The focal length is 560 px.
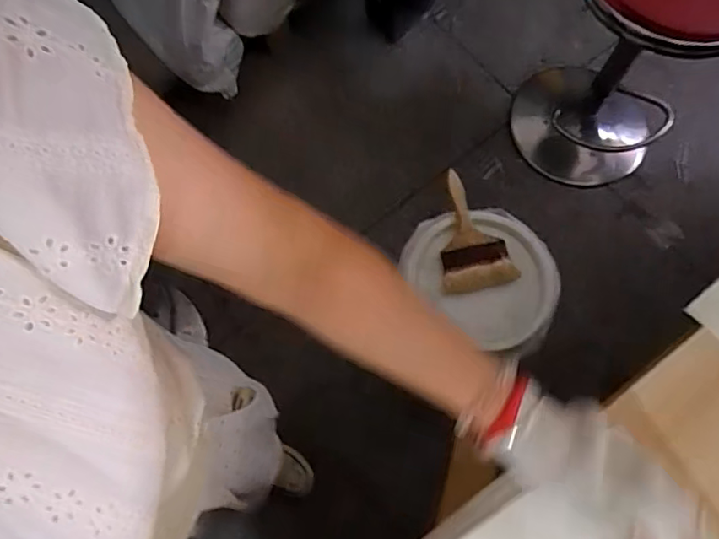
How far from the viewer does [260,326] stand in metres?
1.429

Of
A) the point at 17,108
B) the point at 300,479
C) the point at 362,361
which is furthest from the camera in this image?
the point at 300,479

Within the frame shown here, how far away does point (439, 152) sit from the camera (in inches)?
63.78

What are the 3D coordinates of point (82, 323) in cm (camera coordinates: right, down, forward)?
(-12.1, 2.4, 24.6)

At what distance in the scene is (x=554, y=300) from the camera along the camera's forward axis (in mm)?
960

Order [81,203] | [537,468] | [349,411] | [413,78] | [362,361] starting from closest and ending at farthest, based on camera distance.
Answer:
[81,203] → [537,468] → [362,361] → [349,411] → [413,78]

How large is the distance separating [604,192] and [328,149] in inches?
30.48

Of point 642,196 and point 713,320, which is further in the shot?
point 642,196

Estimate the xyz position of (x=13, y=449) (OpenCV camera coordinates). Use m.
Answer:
(-0.138, 0.071, 0.223)

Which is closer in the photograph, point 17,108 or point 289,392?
point 17,108

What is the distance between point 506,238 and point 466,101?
2.596ft

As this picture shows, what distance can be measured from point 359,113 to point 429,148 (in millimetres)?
228

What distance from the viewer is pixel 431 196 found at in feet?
5.116

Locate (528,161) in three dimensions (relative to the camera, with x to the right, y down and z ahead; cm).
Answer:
(47.6, -30.4, 157.6)

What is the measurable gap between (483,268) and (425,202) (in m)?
0.644

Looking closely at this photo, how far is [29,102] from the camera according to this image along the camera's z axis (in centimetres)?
19.5

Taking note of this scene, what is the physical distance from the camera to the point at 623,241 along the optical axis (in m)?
1.489

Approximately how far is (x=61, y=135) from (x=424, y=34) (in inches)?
63.18

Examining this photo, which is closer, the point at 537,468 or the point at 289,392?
the point at 537,468

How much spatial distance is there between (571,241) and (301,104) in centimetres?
83.5

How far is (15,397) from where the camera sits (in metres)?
0.221

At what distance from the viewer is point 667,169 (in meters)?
1.538

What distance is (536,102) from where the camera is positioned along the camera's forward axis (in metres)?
1.630
